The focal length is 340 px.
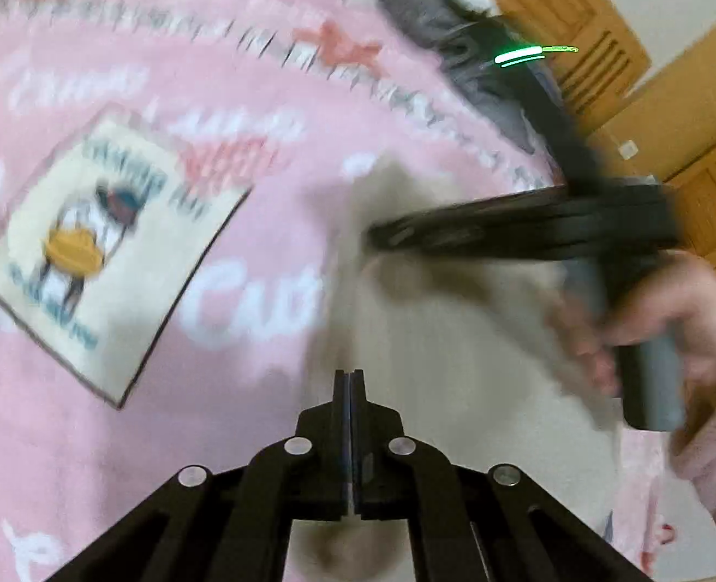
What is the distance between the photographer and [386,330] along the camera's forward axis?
8.91 inches

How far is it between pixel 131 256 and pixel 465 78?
606 mm

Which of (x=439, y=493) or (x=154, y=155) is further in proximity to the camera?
(x=154, y=155)

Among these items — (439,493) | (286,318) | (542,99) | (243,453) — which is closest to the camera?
(439,493)

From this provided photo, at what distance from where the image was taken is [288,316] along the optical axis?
7.93 inches

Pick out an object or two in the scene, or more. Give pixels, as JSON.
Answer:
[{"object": "pink blanket", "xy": [71, 450]}]

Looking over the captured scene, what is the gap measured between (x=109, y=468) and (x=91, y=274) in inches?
4.36

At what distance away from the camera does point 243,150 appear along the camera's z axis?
0.239 metres

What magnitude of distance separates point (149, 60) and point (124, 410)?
0.325 m

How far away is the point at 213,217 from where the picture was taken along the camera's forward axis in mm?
206

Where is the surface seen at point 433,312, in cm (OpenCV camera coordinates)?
(5.7, 1.6, 25.0)

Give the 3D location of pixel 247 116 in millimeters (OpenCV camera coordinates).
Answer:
(-96, -156, 259)

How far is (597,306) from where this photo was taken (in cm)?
14.2

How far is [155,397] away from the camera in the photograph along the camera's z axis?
14.4cm

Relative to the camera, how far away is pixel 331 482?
0.223 feet

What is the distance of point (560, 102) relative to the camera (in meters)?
0.103

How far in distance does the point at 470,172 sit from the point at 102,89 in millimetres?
424

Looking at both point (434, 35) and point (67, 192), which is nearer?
point (67, 192)
